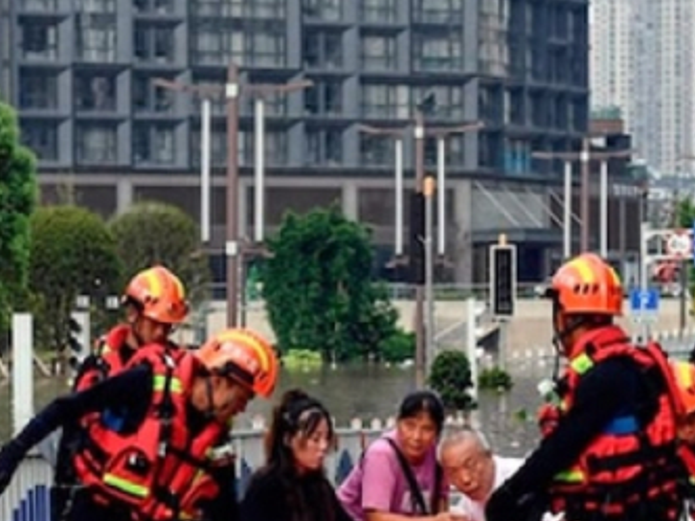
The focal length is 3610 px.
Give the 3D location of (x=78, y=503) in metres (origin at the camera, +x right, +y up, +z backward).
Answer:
(-0.99, -0.89, -13.30)

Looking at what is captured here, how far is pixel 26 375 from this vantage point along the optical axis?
27.0 m

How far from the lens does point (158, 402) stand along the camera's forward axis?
517 inches

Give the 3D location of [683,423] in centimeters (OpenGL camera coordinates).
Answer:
(123, -60, -1317)

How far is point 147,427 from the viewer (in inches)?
517

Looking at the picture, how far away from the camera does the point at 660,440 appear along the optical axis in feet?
40.8

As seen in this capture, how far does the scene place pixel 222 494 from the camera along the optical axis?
13.5 metres

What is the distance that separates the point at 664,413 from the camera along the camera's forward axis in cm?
1248

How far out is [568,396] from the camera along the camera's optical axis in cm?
1248

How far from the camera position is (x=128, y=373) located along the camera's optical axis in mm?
13082

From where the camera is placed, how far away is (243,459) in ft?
84.2
